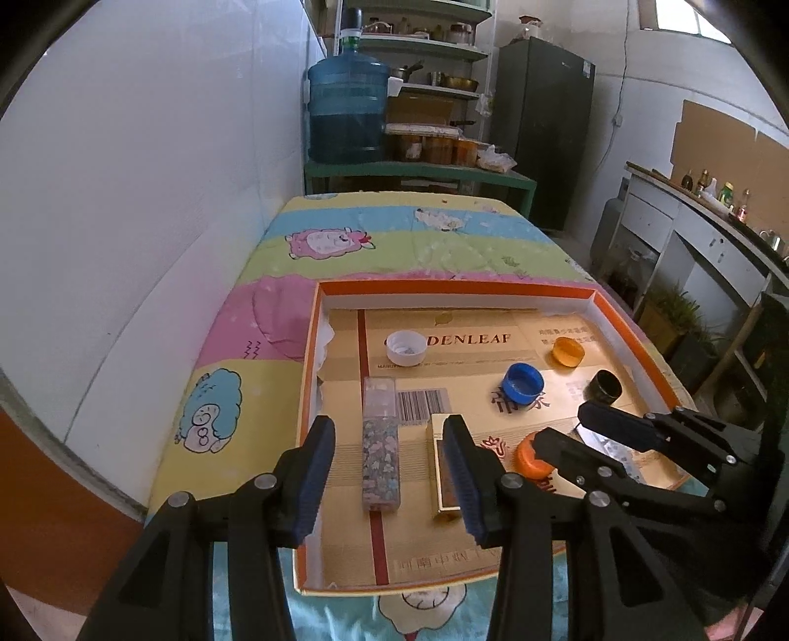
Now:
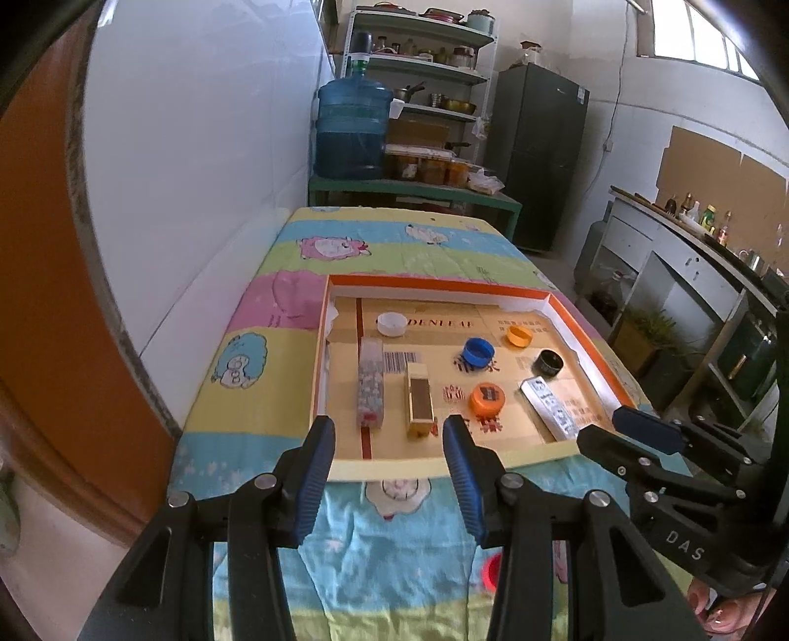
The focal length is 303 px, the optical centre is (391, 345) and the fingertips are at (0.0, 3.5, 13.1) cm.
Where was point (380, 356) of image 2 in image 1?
[392, 403]
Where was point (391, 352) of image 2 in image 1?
[407, 391]
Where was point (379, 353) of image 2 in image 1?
[391, 398]
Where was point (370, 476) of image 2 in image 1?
[384, 582]
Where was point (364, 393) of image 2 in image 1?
[371, 472]
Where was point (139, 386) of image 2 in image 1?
[70, 473]
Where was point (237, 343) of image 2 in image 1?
[205, 385]
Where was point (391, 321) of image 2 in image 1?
[404, 344]
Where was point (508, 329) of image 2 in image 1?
[554, 343]
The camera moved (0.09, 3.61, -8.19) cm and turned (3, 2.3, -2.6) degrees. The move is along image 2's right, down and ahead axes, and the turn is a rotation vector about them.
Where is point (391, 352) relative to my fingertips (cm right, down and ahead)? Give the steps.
Same point in image 1: (407, 391)
Lens distortion: small
With the camera's turn undone = (407, 391) rotated by (-3, -2.3, 2.6) degrees = (392, 408)
Shift in y = 408 - 352 = 56 px
Pixels from centre = 408 - 345 = 63 px
Depth = (focal length * move down - pixels from centre * move ahead) / shift = (303 * 3.61 - 63 * (-8.19)) / 56 = (1093.83 - (-515.97)) / 56 = 1609.8 / 56 = 28.7 cm
Right of the camera = (x - centre x) * depth / focal length = (391 - 391) * 28.7 / 303 = 0.0 cm
Down from the camera = (y - centre y) * depth / focal length = (352 - 345) * 28.7 / 303 = 0.7 cm
Offset = (right, down, depth) - fingertips = (0.0, 0.7, 28.7) - (0.0, 3.5, 13.1) = (0.0, -2.8, 15.6) cm
Is that point where the fingertips would close? no
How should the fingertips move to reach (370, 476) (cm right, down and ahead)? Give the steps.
Same point in image 1: (384, 582)
Lens distortion: too large to triangulate
Depth by eye ≈ 18.2 cm
Right of the camera ≈ -1.4 cm
Down from the camera ≈ 8.4 cm
Offset = (right, down, depth) - fingertips = (-1.4, 8.4, 18.2) - (0.0, 3.5, 13.1) = (-1.4, 4.9, 5.1) cm
Is that point where the fingertips would close? no
